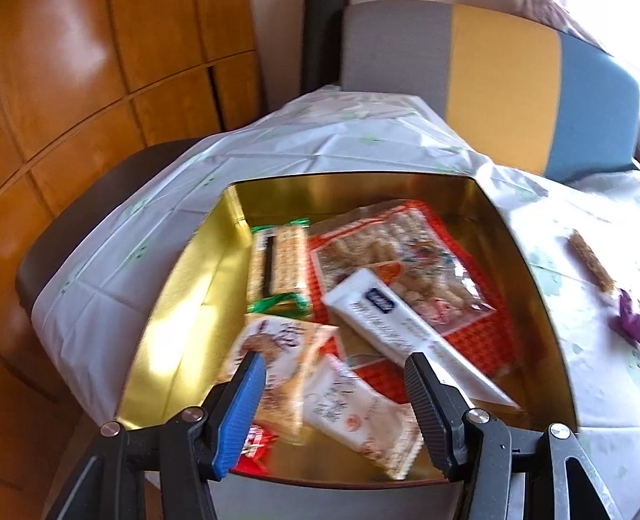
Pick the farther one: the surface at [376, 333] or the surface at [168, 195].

surface at [168, 195]

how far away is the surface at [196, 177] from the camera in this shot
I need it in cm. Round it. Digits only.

46

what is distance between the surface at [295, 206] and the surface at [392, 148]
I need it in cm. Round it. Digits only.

23

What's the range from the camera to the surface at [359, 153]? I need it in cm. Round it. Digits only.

44

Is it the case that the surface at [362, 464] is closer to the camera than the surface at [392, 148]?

yes

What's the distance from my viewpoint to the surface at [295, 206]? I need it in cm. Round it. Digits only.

32

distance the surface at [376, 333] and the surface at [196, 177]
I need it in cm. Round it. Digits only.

41

